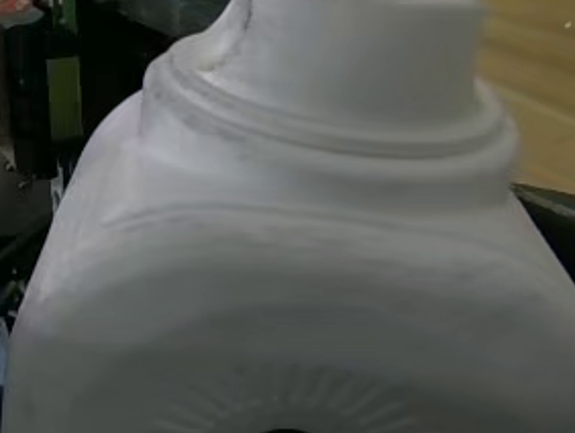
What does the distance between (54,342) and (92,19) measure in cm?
10.3

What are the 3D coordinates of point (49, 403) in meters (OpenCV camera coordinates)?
(-0.022, 0.017, 0.072)

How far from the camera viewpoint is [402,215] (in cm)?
7.1

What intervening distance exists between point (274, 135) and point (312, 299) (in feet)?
0.047

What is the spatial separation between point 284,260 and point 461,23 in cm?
2.5

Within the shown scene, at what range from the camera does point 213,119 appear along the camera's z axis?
0.071 m

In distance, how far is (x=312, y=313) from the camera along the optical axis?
6.8 centimetres

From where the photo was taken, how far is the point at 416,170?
7.0cm

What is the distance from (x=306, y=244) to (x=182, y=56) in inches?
0.87

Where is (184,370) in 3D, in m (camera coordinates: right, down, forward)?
(-0.009, 0.013, 0.070)

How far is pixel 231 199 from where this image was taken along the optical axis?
0.069 meters

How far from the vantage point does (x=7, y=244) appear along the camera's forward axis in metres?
0.316

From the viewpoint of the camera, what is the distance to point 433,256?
0.230 feet

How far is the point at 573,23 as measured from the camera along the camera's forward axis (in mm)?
367

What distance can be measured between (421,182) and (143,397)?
31 mm

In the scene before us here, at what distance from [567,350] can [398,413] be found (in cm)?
1.5

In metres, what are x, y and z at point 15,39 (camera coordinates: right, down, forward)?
(-0.055, -0.036, 0.154)

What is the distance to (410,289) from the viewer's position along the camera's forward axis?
0.069 metres
